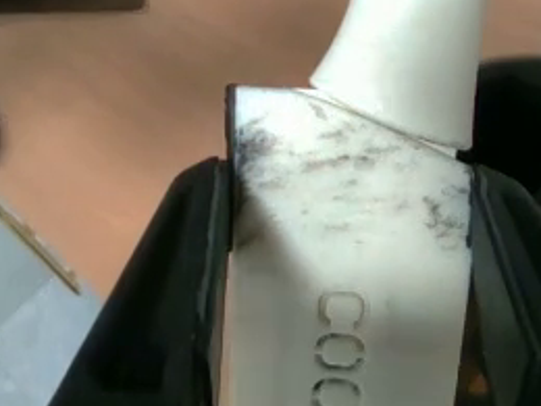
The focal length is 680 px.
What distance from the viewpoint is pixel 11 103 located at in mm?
601

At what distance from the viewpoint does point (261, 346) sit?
0.14 meters

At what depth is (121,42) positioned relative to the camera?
2.048 ft

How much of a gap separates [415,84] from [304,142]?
0.03 meters

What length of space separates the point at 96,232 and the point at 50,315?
0.97m

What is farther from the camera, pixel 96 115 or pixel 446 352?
pixel 96 115

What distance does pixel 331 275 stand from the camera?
0.13 metres

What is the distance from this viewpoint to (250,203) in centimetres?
13.6

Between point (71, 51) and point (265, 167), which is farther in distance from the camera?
point (71, 51)

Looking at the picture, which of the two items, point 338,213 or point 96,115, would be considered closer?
point 338,213

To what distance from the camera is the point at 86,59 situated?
0.62 metres

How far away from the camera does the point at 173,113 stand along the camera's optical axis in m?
0.55

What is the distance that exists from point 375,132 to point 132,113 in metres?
0.45

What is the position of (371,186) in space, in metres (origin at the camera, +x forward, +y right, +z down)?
(0.134, 0.020, -0.003)

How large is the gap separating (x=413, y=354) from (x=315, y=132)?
48mm

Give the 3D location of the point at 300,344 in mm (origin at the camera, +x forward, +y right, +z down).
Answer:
(136, 6, 28)

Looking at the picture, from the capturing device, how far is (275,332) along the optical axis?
0.446 feet

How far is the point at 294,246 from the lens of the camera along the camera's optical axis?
135 mm

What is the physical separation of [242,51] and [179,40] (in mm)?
63

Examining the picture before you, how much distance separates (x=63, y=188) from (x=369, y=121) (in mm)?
433

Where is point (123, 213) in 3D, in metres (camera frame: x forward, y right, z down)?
(0.502, -0.106, 0.007)
